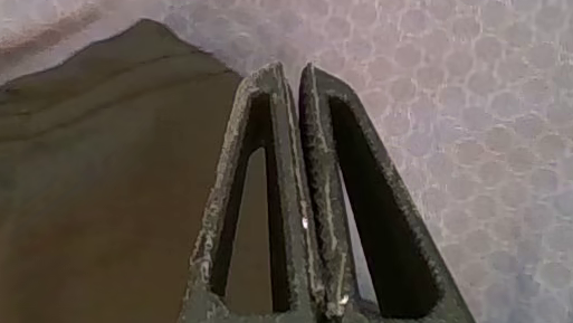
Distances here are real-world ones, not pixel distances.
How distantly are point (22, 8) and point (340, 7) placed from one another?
96mm

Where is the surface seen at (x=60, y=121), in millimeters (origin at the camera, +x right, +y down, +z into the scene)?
(-62, -11, 195)

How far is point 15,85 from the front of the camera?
0.214m

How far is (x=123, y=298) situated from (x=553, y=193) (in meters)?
0.118

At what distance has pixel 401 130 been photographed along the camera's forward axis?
7.90 inches

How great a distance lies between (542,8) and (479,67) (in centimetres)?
2.2

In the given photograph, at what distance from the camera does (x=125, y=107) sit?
0.625 ft

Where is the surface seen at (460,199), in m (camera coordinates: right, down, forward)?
(0.046, 0.010, 0.201)

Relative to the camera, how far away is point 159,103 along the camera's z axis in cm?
18.9

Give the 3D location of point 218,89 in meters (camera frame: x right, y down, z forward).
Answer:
(-0.019, -0.019, 0.194)

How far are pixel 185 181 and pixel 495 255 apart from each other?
0.280ft

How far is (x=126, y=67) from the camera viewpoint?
201 mm

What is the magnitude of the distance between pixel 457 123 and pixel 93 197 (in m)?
0.100

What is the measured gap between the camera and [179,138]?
189 millimetres

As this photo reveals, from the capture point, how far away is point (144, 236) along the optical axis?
0.639ft

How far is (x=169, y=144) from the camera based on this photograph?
190mm

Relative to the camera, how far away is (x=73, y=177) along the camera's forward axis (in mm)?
191

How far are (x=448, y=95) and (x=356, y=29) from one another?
3.0 centimetres
